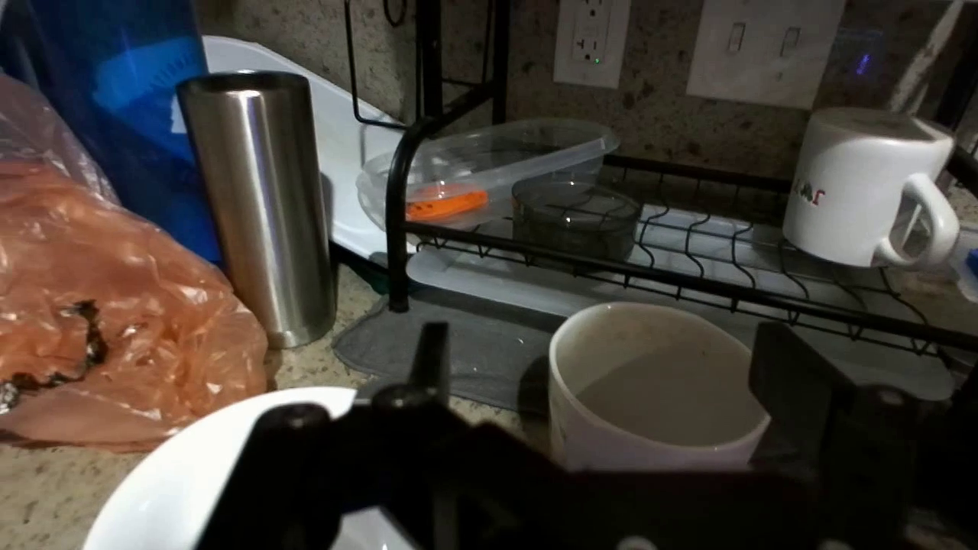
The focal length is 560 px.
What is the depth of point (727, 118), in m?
0.55
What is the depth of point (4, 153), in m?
0.36
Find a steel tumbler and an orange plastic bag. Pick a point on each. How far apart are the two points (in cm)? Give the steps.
Steel tumbler: pixel (246, 108), depth: about 33.8 cm
Orange plastic bag: pixel (134, 337), depth: about 33.3 cm
Gap in the image plane: about 15.2 cm
Depth gap = 33.8 - 33.3 = 0.5 cm
Straight-line distance = sqrt(gap in the image plane^2 + depth gap^2) = sqrt(15.2^2 + 0.5^2) = 15.2 cm
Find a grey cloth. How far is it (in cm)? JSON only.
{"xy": [500, 333], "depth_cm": 43.6}
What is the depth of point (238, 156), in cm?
35.0
